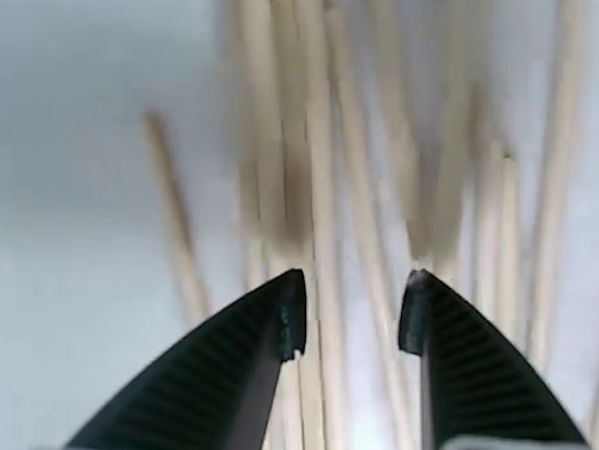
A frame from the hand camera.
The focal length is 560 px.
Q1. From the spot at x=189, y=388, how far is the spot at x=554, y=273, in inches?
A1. around 3.9 inches

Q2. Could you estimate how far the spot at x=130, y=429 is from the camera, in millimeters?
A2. around 88 millimeters

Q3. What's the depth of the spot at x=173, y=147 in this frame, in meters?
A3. around 0.134 meters

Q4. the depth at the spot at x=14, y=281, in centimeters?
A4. around 15.0 centimeters

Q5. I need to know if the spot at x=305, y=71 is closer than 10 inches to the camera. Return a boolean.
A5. true

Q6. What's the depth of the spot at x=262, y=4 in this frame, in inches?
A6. around 4.6 inches

